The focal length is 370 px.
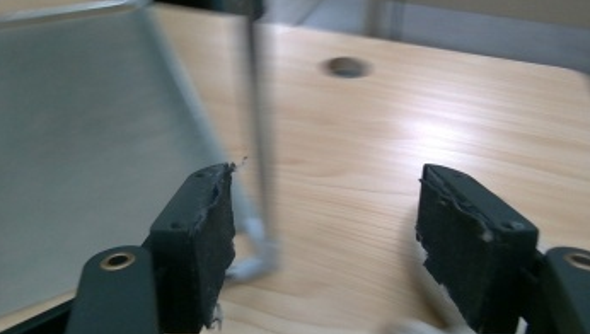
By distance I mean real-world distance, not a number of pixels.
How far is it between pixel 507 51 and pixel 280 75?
197.0cm

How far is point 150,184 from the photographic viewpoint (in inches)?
10.71

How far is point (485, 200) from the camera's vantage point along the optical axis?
7.8 centimetres

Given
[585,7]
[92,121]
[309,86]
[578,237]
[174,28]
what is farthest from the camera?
[585,7]

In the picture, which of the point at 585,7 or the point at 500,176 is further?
the point at 585,7

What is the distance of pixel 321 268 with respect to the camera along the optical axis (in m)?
0.222

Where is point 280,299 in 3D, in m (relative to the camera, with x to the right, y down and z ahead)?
(-0.008, 0.075, 0.208)

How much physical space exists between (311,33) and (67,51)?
0.948ft

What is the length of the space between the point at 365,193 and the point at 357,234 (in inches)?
1.50

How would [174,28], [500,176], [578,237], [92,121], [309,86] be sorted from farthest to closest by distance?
[174,28], [309,86], [92,121], [500,176], [578,237]

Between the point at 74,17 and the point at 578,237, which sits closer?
the point at 578,237

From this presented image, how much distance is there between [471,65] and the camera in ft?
1.347

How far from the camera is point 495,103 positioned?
14.01 inches

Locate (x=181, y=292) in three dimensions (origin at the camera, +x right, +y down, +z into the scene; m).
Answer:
(-0.022, 0.024, 0.070)

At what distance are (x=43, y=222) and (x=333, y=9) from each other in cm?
228.1

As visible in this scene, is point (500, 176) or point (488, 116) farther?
point (488, 116)

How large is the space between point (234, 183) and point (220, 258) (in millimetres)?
193

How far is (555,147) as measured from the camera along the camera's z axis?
0.307 meters

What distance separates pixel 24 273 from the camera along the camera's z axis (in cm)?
21.8

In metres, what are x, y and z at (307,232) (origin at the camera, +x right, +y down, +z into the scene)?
(0.008, 0.043, 0.242)

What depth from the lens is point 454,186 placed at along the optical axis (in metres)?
0.085

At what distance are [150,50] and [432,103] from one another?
1.044 ft

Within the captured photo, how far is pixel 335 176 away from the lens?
280 millimetres
